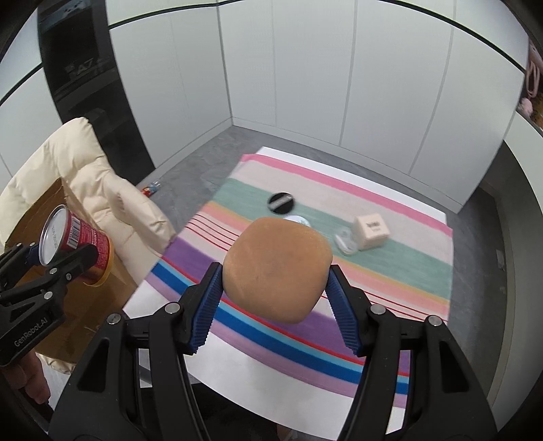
If x increases rightward in the image, is the image x of the cream cube at (372, 231) minus the image x of the black lid negative or positive?
positive
Suppose you tipped the photo onto its side so its top edge faced right. Which of the black lid or the rounded brown bun would sit nearer the right edge?
the black lid
If depth keying removed only the more distant of the cream cube at (372, 231) and the rounded brown bun, would the rounded brown bun stay in the picture?
yes
Would sliding the cream cube at (372, 231) a little rightward in the image bring it nearer to the black lid?
no
Raising the minimum range of a depth filter until one of the cream cube at (372, 231) or the rounded brown bun is dropped, which goes first?
the rounded brown bun
